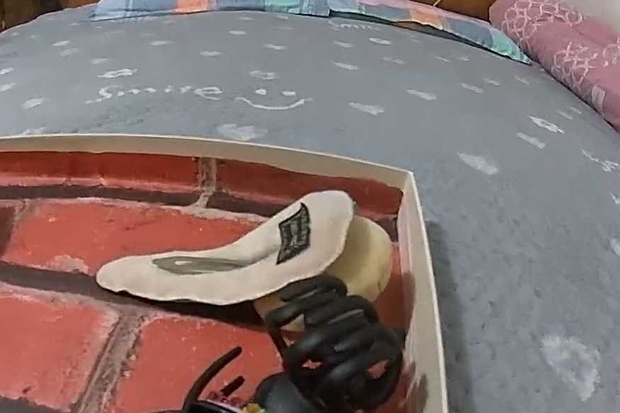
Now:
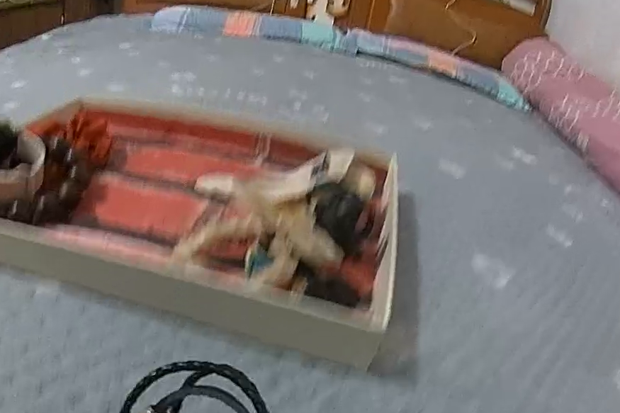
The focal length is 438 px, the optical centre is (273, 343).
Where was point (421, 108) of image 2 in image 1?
[416, 73]
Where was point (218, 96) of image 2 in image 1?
[156, 95]
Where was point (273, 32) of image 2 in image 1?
[231, 3]
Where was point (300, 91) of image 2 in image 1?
[264, 71]
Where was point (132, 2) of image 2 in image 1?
out of view
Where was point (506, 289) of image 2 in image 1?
[592, 394]
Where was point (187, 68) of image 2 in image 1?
[125, 61]
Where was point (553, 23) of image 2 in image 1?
out of view
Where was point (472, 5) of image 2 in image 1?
out of view
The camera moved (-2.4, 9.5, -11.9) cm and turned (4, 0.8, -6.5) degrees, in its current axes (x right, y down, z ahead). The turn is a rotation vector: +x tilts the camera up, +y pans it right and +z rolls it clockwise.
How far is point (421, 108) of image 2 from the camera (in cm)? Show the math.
Match in image 1: (416, 73)
Lens distortion: too large to triangulate
Depth by eye ≈ 70.7 cm
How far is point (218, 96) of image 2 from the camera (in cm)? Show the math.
Match in image 1: (156, 95)
Lens distortion: too large to triangulate
Depth by eye ≈ 53.2 cm
